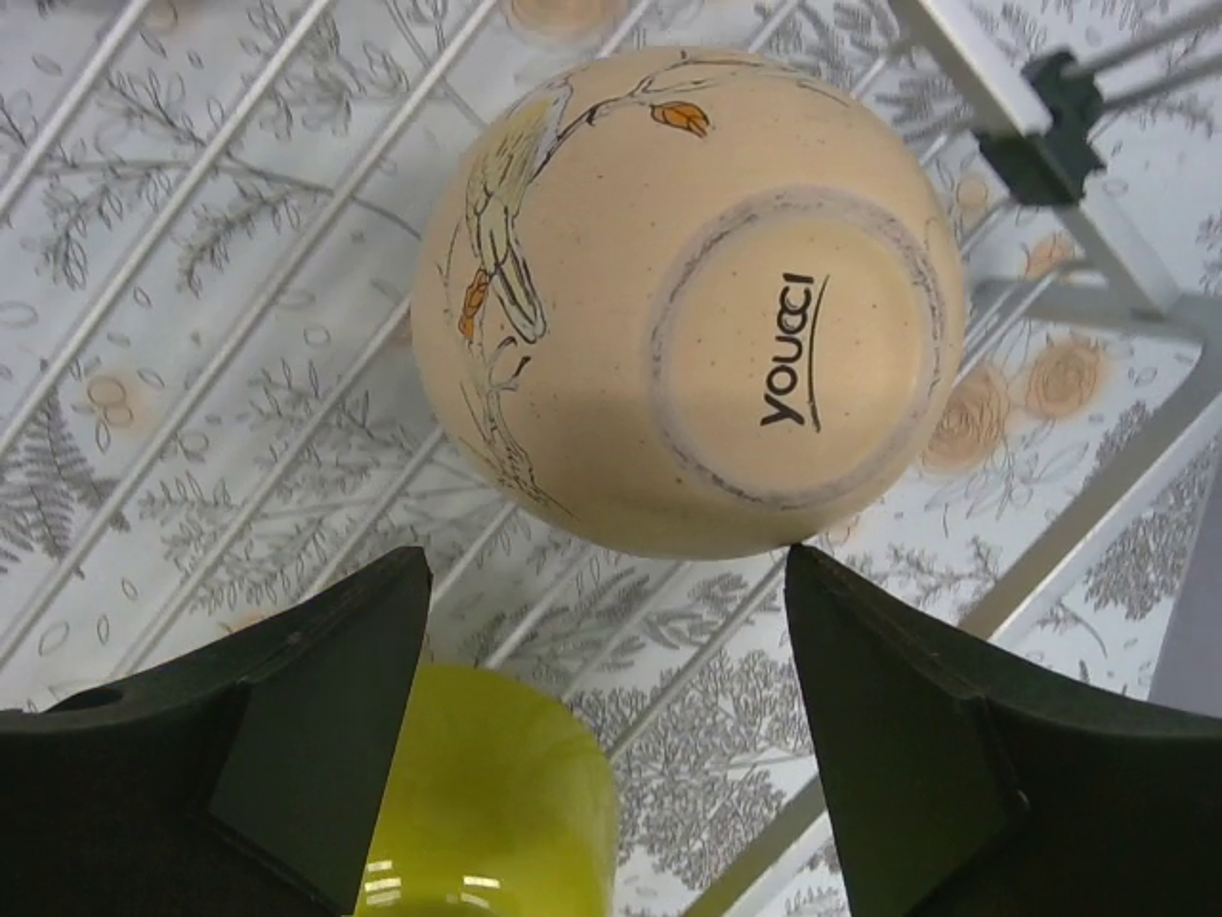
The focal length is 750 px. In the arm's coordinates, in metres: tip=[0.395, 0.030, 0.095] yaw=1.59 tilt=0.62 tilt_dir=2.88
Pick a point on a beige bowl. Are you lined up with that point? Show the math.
Beige bowl: pixel (690, 300)
Spot straight below the gripper: (556, 457)
Offset right in the image ≈ 0.009 m
Offset up in the image ≈ 0.052 m
Image right, in the arm's axes = (cos(yaw), sin(yaw)) = (cos(1.59), sin(1.59)) = (-0.019, 1.000)
Image up, in the arm's axes = (-sin(yaw), cos(yaw)) = (-1.000, -0.019)
Move = offset right × image right + offset up × image up = 0.009 × (-0.019, 1.000) + 0.052 × (-1.000, -0.019) = (-0.052, 0.008) m
New position = tip + move = (0.395, 0.030) + (-0.052, 0.008) = (0.343, 0.038) m
Length of the move = √((-0.052)² + 0.008²) = 0.053 m
Lined up (within 0.02 m)? 0.053 ≥ 0.02, so no
